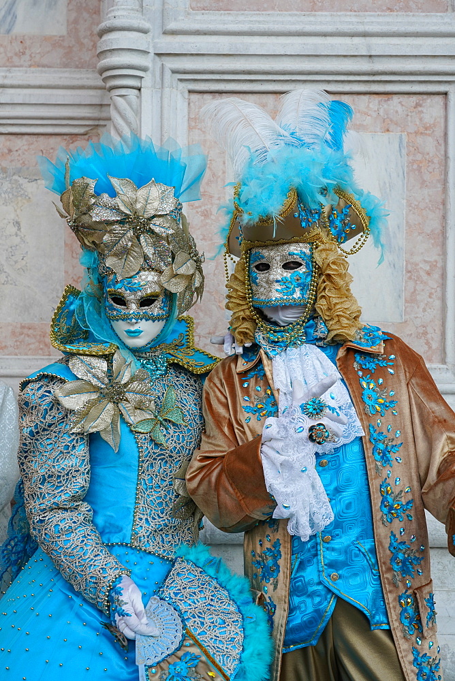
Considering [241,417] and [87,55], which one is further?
[87,55]

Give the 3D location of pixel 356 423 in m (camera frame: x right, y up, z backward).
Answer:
(0.40, -0.25, -2.54)

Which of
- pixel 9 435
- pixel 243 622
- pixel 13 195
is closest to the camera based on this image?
pixel 243 622

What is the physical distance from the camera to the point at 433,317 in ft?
11.9

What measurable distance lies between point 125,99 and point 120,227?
3.87 ft

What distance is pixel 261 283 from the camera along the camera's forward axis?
2.64 m

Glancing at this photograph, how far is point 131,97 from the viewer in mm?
3549

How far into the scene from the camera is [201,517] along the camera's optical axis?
110 inches

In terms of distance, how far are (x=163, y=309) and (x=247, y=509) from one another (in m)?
0.69

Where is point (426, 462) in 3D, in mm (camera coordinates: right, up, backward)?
(623, -382, -2586)

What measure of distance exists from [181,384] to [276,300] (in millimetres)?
439

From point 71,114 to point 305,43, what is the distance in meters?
1.13

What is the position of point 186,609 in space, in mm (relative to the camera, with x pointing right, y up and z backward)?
(-120, -788, -2408)

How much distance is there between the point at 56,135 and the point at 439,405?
230 centimetres

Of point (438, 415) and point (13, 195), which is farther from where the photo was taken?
point (13, 195)

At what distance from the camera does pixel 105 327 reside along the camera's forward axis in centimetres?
269

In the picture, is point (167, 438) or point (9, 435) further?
point (9, 435)

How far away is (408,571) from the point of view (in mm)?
2529

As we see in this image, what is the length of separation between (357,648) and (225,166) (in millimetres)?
2091

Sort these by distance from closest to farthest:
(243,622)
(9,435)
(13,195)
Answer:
(243,622) → (9,435) → (13,195)

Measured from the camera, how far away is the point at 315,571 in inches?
99.0

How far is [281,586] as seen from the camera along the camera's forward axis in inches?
99.8

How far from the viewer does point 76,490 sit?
8.11 ft
